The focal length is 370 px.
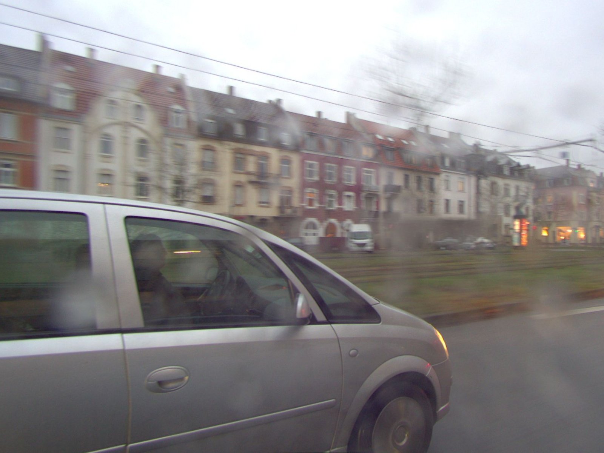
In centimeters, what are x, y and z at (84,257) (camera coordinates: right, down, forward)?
(-89, 12, 158)

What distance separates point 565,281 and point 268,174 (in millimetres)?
33727

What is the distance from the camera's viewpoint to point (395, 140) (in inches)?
291

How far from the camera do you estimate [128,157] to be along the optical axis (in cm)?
3411

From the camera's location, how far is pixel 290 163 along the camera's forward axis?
4244cm

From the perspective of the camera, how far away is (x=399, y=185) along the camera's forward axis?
51.0 metres

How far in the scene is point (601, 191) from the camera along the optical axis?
120ft

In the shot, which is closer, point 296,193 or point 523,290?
point 523,290

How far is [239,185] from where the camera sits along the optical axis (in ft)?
129

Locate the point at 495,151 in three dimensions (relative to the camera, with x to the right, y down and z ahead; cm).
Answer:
(1386, -517, 2587)

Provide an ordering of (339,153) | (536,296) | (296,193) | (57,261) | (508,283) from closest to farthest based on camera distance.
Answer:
(57,261)
(536,296)
(508,283)
(296,193)
(339,153)

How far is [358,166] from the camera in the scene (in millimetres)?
47067

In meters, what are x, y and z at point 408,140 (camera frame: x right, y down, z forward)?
(2.22, -1.72, 7.64)

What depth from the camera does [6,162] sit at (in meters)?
30.1

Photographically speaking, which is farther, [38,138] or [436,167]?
[436,167]

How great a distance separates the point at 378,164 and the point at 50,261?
163 feet

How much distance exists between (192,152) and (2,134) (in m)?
14.2

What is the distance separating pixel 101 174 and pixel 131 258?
35.9m

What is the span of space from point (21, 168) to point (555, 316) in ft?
119

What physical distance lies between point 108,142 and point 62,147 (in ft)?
11.2

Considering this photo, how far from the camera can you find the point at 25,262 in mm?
1533

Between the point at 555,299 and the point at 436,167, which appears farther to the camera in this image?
the point at 436,167

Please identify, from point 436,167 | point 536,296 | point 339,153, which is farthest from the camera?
point 436,167
